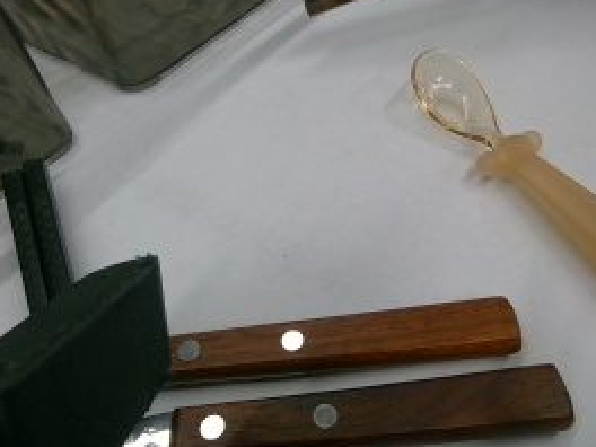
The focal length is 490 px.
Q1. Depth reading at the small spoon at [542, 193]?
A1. About 6.1 in

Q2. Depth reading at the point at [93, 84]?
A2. About 8.8 in

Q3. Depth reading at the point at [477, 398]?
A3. About 4.5 in

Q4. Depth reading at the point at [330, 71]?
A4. About 8.7 in

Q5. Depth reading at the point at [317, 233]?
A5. About 6.5 in

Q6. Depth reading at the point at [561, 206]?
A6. About 5.9 in

